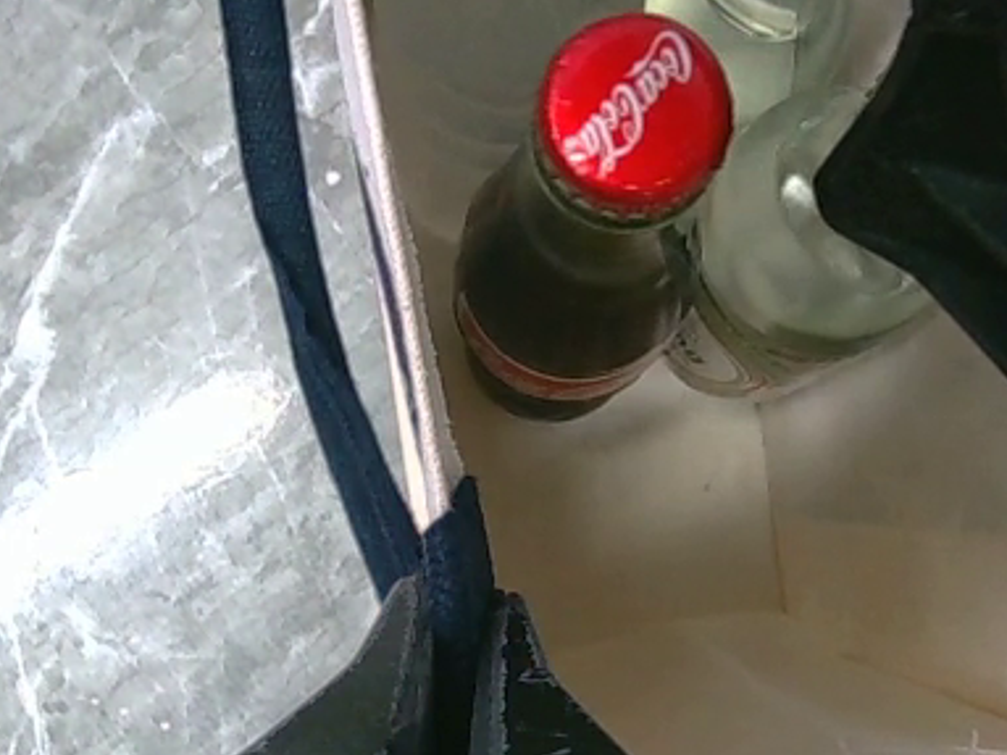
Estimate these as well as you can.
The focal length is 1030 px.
the bag near column 895, row 593 / the red cap near column 637, row 106 distance (inches): 7.6
breadth of the red cap near column 637, row 106 (inches): 1.1
camera depth of the red cap near column 637, row 106 (inches): 5.8
